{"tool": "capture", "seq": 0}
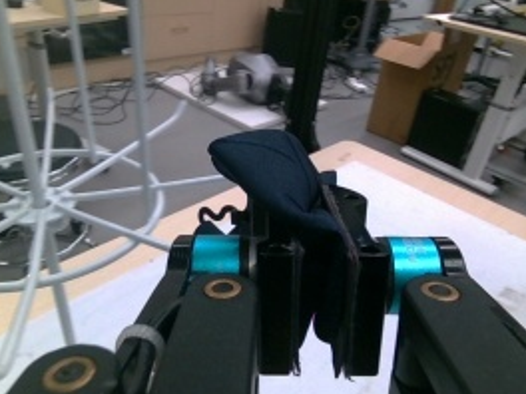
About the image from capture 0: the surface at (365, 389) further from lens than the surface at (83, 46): no
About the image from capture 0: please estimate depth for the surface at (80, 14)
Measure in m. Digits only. 1.39
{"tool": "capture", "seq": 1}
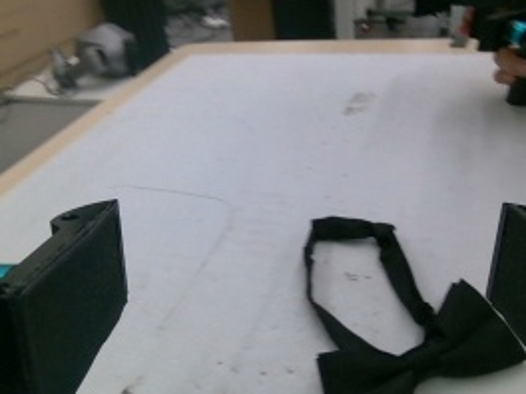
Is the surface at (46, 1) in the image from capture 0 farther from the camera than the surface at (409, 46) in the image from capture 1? yes
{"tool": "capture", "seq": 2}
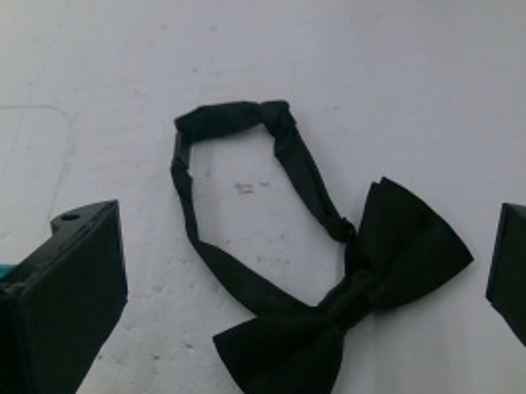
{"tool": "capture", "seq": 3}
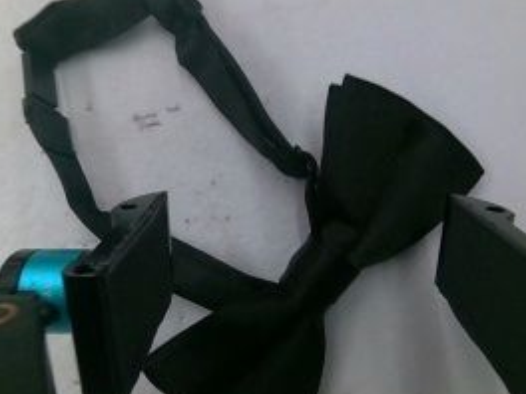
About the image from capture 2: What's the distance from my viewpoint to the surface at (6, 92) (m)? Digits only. 0.26
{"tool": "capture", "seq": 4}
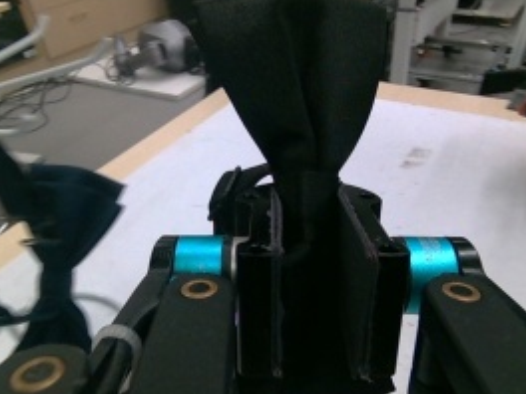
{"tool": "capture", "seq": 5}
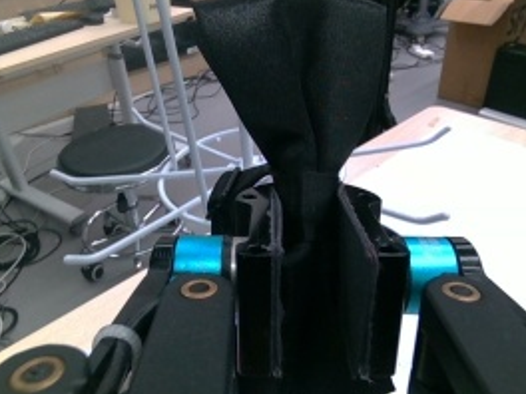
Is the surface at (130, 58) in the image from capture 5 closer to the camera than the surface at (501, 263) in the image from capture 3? no
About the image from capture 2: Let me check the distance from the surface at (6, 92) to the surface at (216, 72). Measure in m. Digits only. 0.13
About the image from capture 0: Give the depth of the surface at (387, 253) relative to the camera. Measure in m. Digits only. 0.08
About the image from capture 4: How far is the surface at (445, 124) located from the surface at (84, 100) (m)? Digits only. 2.25
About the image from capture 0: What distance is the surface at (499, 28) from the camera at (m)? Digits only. 1.79
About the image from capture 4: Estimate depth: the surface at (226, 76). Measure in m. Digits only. 0.09
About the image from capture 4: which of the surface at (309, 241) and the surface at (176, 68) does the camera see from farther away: surface at (176, 68)
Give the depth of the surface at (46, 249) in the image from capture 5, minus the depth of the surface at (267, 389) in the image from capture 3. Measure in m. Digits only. 1.43
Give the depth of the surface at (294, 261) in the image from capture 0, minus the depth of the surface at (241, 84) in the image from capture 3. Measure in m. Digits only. -0.04
